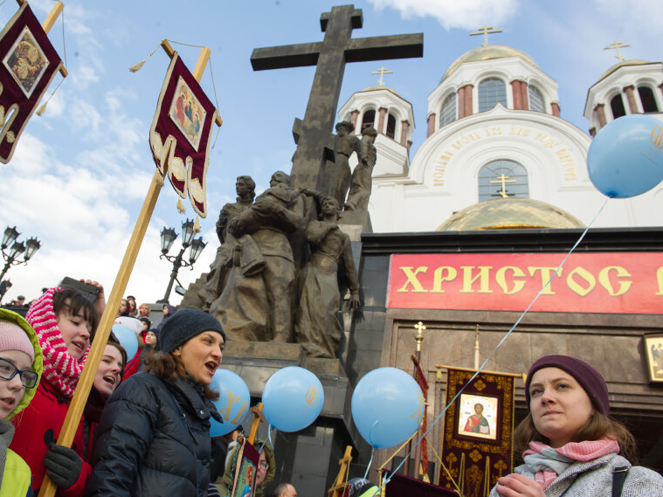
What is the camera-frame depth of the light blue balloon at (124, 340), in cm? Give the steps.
Edges: (115, 323), (133, 358)
Real span across the view ≈ 29.4 cm
Span in the image = √((133 - 115)² + (358 - 323)²) = 39 px
Focal length ≈ 540 px
Depth = focal length · real span / span in the image = 540 · 29.4 / 39 = 407.1 cm
